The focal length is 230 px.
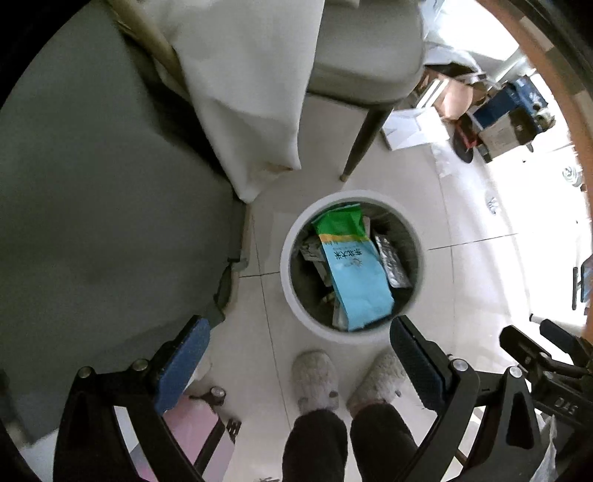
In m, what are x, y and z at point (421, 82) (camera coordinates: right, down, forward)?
(0.400, -0.527, 0.496)

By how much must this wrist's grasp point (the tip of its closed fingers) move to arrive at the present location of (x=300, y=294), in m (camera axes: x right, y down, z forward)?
(0.007, 0.044, 0.247)

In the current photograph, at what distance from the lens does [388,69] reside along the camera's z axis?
0.584 feet

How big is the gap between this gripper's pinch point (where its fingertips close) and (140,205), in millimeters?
212

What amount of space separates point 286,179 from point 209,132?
0.333m

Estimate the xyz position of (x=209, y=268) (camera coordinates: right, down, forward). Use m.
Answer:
(-0.177, 0.043, 0.446)

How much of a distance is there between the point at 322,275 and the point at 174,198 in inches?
11.79

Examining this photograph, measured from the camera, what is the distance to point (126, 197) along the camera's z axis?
18.7 centimetres

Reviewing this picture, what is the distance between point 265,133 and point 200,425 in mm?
673

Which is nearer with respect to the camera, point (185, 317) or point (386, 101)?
point (386, 101)

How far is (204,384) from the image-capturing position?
23.17 inches

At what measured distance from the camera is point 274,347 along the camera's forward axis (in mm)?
585

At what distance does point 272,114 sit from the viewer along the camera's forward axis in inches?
9.30

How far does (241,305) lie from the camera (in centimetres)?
59.3

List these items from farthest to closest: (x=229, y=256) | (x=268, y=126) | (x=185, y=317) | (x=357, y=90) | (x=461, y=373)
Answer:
1. (x=229, y=256)
2. (x=185, y=317)
3. (x=268, y=126)
4. (x=357, y=90)
5. (x=461, y=373)

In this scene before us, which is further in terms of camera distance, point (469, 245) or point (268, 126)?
point (469, 245)

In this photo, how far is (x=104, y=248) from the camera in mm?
166

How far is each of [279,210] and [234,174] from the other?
0.635ft

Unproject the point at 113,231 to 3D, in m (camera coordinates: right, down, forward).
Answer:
(-0.185, -0.017, 0.176)

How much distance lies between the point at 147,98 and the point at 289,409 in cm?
79.3

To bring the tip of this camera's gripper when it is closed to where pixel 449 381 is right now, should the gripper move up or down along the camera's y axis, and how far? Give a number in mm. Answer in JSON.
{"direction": "down", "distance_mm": 25}

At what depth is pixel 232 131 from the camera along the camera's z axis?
0.948 ft

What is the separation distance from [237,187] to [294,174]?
186mm

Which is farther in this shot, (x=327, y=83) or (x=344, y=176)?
(x=344, y=176)

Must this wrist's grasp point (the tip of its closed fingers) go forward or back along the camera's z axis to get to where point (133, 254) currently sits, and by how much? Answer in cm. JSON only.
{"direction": "forward", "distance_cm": 8.2}

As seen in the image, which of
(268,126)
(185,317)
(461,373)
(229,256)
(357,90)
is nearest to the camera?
(461,373)

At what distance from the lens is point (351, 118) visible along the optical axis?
60.1cm
